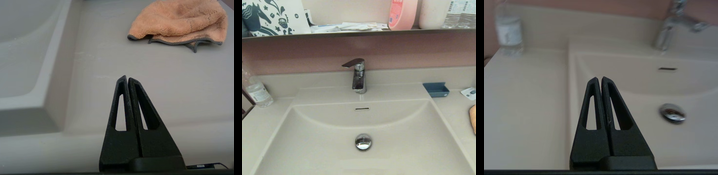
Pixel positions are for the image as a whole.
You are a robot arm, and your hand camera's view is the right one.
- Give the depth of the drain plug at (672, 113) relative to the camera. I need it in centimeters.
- Looks like 46.4 centimeters.
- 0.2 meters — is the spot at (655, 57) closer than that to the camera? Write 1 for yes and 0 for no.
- 0
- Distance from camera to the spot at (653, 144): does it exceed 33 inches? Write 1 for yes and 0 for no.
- 0
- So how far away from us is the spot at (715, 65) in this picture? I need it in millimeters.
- Maybe 520 millimeters.
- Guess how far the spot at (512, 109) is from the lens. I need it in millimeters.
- Its depth is about 310 millimeters.
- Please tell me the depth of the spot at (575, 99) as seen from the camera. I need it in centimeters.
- Its depth is about 26.9 centimeters.
